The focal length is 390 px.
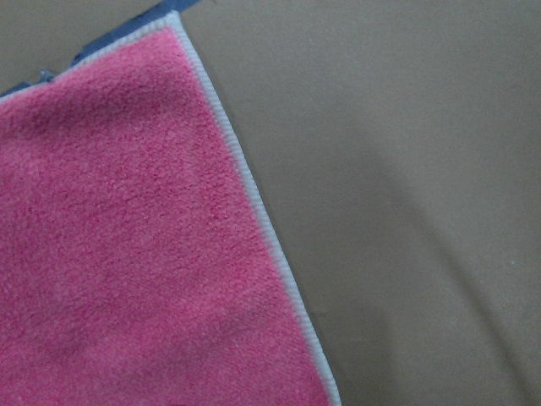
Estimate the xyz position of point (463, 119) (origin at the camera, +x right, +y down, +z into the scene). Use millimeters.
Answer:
(91, -39, 185)

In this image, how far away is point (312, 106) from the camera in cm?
19.1

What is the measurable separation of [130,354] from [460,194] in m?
0.176

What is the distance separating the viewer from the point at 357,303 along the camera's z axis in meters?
0.185

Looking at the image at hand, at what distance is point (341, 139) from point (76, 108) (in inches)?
5.27

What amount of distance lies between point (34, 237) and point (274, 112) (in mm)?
136

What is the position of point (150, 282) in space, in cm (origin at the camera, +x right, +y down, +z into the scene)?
(-6.0, 4.0, 19.2)

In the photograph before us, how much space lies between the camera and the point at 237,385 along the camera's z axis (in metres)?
0.187

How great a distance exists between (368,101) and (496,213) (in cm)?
7.9

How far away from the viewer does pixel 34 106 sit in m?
0.198

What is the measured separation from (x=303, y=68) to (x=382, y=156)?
5.8 cm

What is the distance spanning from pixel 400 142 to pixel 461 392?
0.119 meters

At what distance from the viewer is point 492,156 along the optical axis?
0.183 meters

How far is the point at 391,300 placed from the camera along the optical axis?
0.604 feet

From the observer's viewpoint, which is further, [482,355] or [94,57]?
[94,57]

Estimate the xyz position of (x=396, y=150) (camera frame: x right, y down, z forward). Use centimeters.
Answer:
(6.0, -2.5, 18.7)

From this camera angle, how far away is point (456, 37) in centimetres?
18.6

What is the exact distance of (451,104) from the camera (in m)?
0.185

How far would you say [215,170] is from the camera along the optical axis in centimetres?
19.1

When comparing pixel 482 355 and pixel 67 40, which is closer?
pixel 482 355
